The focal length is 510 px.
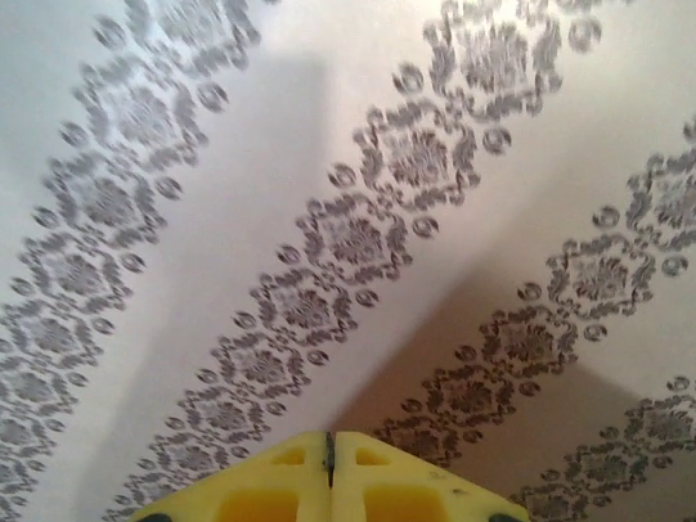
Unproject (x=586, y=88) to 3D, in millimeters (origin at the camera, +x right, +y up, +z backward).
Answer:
(119, 87, -258)

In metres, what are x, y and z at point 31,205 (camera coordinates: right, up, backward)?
(-0.193, 0.034, -0.299)

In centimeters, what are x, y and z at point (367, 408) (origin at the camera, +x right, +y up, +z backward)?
(1.4, -10.8, -36.9)

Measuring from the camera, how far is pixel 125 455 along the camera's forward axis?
40.3cm

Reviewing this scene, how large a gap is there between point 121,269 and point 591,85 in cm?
28.9

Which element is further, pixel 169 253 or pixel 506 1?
pixel 169 253

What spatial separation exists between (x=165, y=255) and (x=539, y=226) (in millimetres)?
225

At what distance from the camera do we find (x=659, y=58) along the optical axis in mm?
250

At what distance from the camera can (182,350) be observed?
34.7 cm

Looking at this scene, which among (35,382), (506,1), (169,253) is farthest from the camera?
(35,382)

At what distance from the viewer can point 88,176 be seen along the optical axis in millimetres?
289

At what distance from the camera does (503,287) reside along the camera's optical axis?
31.4cm

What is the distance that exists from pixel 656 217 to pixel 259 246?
228mm

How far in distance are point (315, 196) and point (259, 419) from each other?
18.6 cm

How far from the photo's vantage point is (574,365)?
34.2 centimetres

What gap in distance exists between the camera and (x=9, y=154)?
285 millimetres

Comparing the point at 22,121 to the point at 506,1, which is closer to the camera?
the point at 506,1

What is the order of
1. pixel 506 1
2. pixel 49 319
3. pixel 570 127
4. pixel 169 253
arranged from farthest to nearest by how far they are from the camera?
pixel 49 319 > pixel 169 253 > pixel 570 127 > pixel 506 1

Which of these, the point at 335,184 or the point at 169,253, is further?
the point at 169,253

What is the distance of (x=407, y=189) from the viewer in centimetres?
28.7

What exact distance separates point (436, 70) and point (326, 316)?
16.3 cm

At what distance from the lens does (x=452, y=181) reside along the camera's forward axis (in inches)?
11.18

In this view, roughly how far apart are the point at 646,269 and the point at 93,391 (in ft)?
1.26
